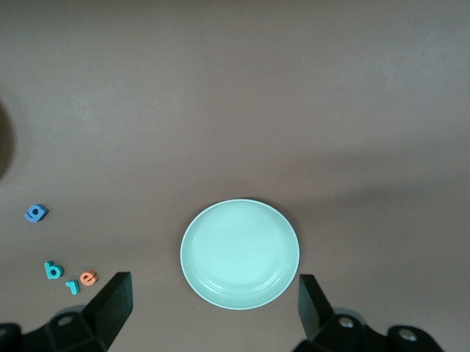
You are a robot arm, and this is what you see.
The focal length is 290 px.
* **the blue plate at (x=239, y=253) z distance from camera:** 493 millimetres
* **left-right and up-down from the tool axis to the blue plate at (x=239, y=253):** right by 18 millimetres, then down by 110 millimetres
